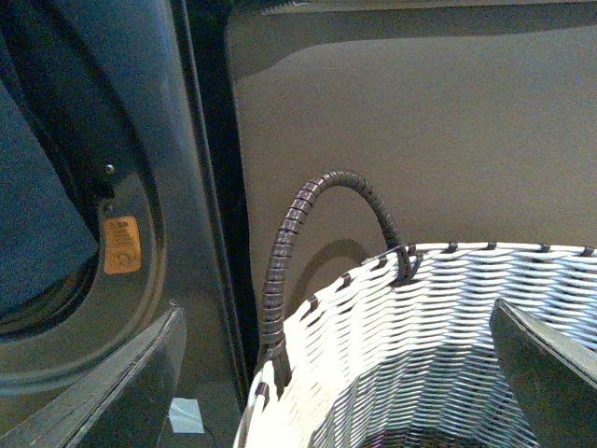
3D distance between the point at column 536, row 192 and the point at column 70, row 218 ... 39cm.
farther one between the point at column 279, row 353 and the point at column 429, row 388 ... The point at column 429, row 388.
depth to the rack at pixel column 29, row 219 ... Not in frame.
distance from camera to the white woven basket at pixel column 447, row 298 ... 32cm.
